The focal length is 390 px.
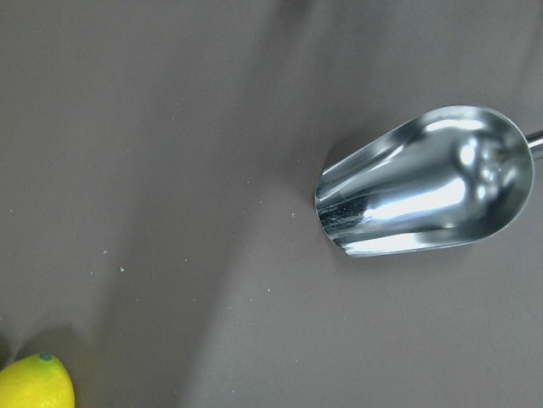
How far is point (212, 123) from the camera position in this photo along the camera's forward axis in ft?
1.008

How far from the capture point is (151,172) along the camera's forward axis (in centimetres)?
30.9

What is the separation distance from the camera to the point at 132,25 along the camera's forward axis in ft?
1.005

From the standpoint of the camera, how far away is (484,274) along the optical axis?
0.307m

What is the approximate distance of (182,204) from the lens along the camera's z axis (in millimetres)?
309

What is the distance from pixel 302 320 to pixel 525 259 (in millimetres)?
181

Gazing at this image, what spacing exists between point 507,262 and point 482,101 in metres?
0.127

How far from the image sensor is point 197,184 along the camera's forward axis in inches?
12.14

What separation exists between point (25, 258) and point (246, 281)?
0.177 m

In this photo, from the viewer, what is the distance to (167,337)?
0.312 metres

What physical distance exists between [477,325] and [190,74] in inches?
11.78

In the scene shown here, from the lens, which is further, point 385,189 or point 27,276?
point 27,276

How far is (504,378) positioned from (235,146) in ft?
0.920

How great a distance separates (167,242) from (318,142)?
143 mm

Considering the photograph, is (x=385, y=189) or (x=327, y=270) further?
(x=327, y=270)

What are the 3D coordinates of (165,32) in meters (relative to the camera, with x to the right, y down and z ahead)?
(-0.084, -0.133, 0.306)

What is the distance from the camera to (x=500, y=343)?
30.8 centimetres

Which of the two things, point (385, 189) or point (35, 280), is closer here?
point (385, 189)

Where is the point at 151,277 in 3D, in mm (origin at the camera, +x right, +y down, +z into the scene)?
(-96, 59, 311)

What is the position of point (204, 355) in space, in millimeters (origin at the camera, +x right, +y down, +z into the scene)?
(-54, 121, 312)

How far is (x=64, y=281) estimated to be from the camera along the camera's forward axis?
12.27 inches
